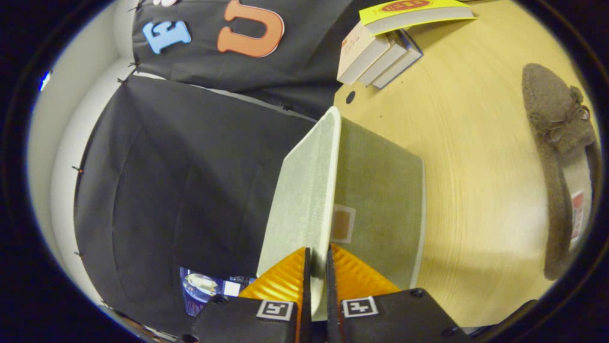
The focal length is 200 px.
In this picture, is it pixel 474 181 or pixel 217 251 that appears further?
pixel 217 251

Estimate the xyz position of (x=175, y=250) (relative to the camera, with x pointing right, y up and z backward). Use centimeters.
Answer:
(-68.4, -47.0, -79.8)

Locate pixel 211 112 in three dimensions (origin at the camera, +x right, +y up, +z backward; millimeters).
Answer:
(-479, 343, -895)

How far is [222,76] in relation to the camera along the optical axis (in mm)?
866

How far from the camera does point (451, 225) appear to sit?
19.9 centimetres

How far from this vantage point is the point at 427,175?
26.9cm

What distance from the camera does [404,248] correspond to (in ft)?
0.660

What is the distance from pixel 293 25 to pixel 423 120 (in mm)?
648

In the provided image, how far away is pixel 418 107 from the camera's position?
32.5 cm

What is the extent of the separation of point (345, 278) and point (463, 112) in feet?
1.013

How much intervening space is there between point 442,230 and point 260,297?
252mm

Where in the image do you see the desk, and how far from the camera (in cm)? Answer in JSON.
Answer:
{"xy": [464, 145], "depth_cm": 21.2}

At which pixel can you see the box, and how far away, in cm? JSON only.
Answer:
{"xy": [383, 206], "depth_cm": 19.7}

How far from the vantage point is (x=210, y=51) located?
0.708 m

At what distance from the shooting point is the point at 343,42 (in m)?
0.535

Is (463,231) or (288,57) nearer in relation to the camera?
(463,231)

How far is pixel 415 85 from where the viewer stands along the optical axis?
0.340 m

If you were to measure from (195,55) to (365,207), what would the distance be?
1101mm

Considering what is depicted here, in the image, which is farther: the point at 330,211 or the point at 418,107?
the point at 418,107
